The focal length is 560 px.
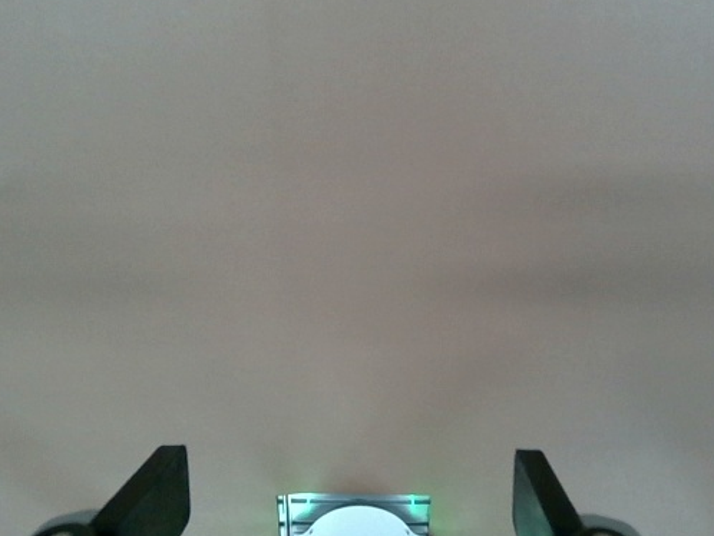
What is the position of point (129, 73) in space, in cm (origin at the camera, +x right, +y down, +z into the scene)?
(-21.3, -18.2, 52.9)

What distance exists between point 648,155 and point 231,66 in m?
0.42

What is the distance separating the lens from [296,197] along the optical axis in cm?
56.6

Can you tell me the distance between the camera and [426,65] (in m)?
0.51

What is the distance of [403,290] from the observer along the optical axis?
0.60 m

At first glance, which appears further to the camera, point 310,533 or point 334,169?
point 310,533

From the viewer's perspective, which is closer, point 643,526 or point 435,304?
point 435,304

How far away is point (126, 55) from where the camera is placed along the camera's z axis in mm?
523

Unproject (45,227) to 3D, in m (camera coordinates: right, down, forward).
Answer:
(-0.321, -0.043, 0.591)

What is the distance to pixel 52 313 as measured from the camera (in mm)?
628

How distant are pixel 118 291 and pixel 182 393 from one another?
14.0cm

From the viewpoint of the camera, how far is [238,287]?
607 millimetres

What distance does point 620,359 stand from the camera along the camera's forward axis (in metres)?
0.62

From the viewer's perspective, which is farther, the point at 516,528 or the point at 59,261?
the point at 59,261

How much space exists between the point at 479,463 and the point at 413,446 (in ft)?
0.28

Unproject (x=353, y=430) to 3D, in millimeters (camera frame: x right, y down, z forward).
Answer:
(-4, 195, 672)

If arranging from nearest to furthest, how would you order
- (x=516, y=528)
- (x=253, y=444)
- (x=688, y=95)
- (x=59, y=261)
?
1. (x=516, y=528)
2. (x=688, y=95)
3. (x=59, y=261)
4. (x=253, y=444)

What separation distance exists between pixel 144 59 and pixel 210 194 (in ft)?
0.45

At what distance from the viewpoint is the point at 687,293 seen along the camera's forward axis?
0.58 metres

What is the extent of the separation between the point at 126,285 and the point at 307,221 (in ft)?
0.69

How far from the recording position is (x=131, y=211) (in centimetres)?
58.0

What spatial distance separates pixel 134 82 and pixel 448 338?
0.41 meters

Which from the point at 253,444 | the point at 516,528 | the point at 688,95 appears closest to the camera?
the point at 516,528
